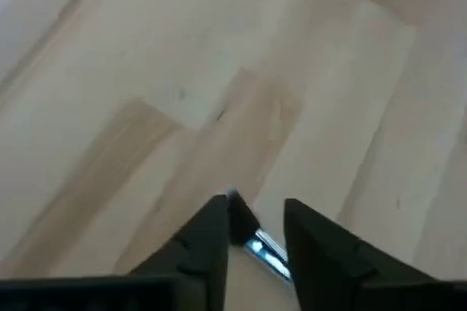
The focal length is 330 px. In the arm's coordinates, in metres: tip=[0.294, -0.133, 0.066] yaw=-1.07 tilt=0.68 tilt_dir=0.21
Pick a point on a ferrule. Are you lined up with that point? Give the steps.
Ferrule: at (265, 252)
Spot straight below the gripper: (223, 226)
Offset right in the image: about 0.020 m
Offset up in the image: about -0.013 m
Image right, in the arm's axes = (cos(yaw), sin(yaw)) = (cos(-1.07), sin(-1.07)) = (0.480, -0.877)
Image up, in the arm's axes = (-sin(yaw), cos(yaw)) = (0.877, 0.480)
Move = offset right * image right + offset up * image up = 0.020 * (0.480, -0.877) + (-0.013) * (0.877, 0.480) = (-0.002, -0.024) m
Goal = tip + move = (0.294, -0.133) + (-0.002, -0.024) = (0.292, -0.157) m
Length of the move = sqrt((-0.002)^2 + (-0.024)^2) = 0.024 m
Lined up (within 0.02 m)? 0.024 >= 0.02, so no
